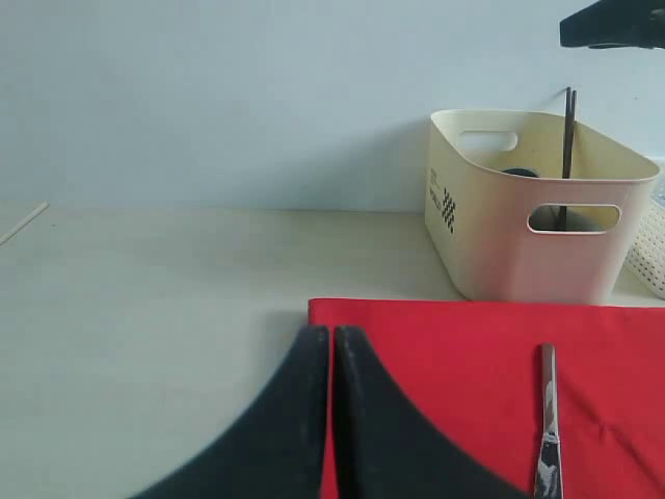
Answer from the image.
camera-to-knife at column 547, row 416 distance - 369 millimetres
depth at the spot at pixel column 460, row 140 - 672 millimetres
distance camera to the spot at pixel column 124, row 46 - 614 millimetres
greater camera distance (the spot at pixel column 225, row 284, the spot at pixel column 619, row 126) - the spot at pixel column 619, row 126
